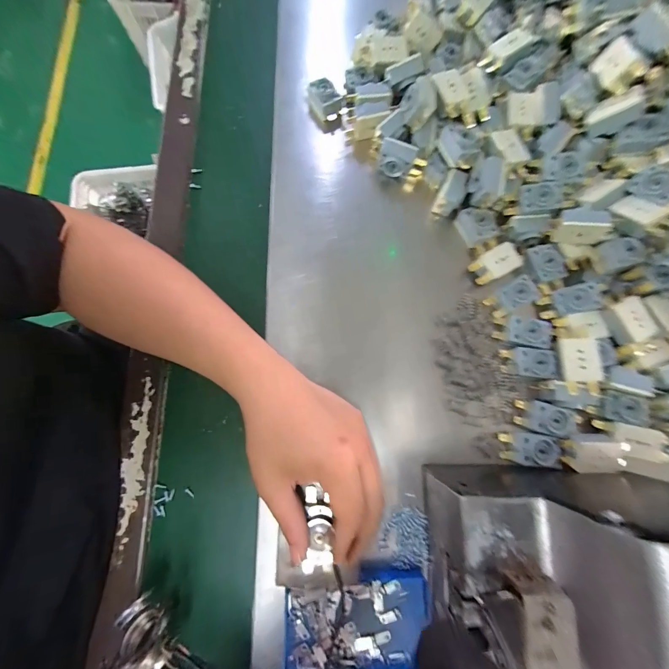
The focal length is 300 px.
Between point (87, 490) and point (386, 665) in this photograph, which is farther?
point (87, 490)

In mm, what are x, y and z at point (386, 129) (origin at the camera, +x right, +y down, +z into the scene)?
(54, -215, 314)

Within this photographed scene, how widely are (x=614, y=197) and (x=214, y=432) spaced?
444 mm

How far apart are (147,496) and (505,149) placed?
0.47m

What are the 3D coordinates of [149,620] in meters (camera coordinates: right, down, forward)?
(-0.135, 0.209, 0.219)

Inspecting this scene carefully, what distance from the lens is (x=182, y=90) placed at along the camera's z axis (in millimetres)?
368

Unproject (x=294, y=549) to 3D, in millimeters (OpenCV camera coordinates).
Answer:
(-29, 154, 214)

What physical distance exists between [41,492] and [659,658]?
0.44 meters

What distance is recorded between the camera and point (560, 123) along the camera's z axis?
0.30 meters

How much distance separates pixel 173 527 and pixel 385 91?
0.49 m

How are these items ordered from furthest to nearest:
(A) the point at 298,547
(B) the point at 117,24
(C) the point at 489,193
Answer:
(B) the point at 117,24, (C) the point at 489,193, (A) the point at 298,547

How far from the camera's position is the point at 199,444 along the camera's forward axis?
291 mm

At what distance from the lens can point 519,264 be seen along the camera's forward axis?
292 mm

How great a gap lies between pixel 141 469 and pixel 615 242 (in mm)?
492

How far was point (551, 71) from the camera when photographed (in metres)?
0.32

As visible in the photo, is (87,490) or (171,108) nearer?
(87,490)

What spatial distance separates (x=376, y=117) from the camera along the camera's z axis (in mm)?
318

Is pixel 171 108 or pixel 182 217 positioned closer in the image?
pixel 171 108

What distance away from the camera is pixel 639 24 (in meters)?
0.27

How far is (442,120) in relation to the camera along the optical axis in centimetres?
32.2

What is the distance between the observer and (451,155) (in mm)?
301

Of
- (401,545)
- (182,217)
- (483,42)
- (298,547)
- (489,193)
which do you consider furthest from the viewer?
(182,217)

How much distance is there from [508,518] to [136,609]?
0.28m
